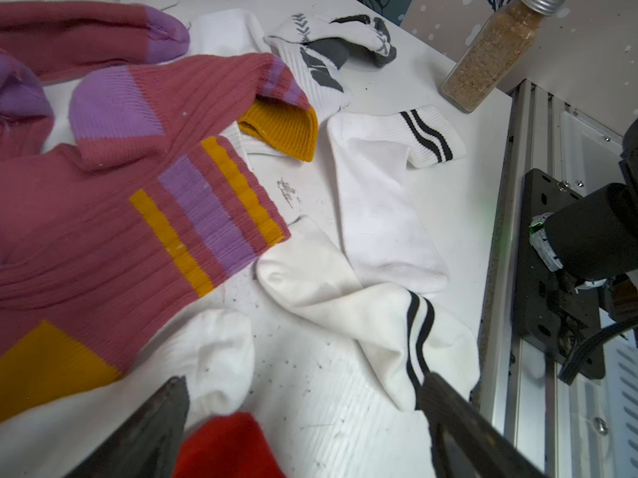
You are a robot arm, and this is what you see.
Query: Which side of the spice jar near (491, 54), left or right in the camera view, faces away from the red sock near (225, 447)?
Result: Right.
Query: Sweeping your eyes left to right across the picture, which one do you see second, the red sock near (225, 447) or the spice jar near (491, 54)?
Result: The spice jar.
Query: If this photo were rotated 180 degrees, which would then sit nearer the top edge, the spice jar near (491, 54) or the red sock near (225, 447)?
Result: The red sock.
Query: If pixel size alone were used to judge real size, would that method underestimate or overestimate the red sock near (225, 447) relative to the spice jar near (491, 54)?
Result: Overestimate.
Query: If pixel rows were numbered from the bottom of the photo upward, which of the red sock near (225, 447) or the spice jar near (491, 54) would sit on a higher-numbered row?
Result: The spice jar.
